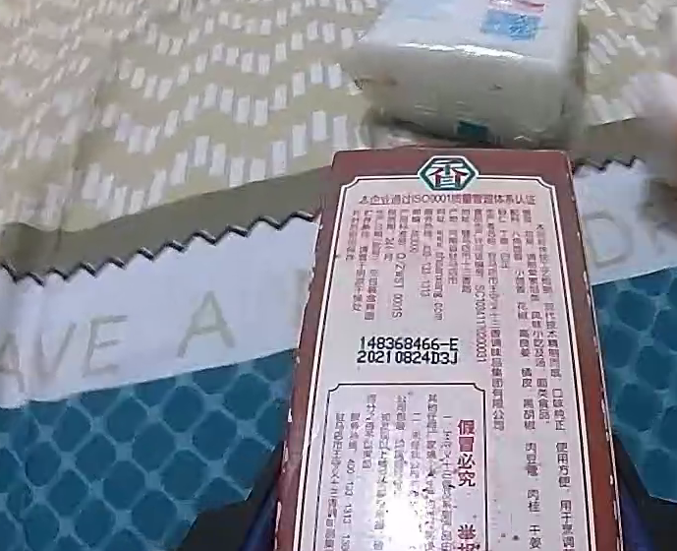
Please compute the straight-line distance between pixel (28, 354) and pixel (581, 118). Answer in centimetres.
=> They're about 19.2 centimetres apart.
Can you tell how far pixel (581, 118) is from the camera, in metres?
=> Its depth is about 0.189 metres.
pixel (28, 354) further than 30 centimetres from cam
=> No.
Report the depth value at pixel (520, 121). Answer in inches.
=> Roughly 6.6 inches from the viewpoint.
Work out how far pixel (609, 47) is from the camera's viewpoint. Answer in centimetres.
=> Depth: 21.6 centimetres.
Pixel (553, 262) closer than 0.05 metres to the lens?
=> No.
